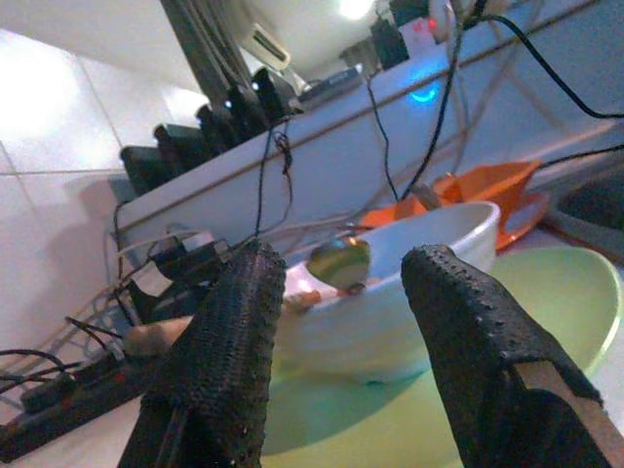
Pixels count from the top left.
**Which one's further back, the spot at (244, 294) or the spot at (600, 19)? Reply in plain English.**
The spot at (600, 19).

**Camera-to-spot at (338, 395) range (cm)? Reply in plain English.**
20.4 cm.

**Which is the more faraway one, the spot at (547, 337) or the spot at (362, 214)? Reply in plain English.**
The spot at (362, 214) is deeper.

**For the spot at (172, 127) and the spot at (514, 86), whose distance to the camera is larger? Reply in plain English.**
The spot at (172, 127), I'd say.

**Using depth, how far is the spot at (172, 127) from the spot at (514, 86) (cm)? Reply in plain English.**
Approximately 59.4 cm.

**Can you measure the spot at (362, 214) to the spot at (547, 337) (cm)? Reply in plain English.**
55.6 cm or so.

